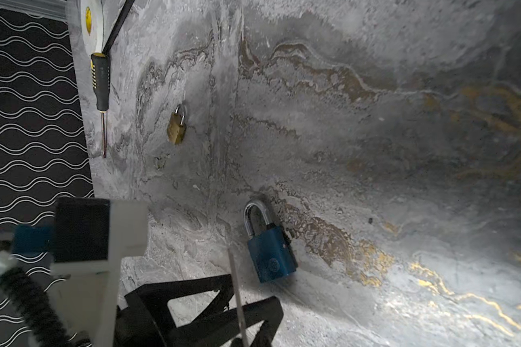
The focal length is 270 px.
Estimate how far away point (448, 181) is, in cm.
12.7
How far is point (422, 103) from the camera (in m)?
0.131
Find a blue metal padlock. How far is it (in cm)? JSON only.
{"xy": [267, 245], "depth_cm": 20.7}
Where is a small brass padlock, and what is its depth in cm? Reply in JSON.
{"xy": [176, 129], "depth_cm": 30.0}
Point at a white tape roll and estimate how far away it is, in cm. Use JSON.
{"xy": [92, 23], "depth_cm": 48.6}
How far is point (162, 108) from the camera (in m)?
0.341
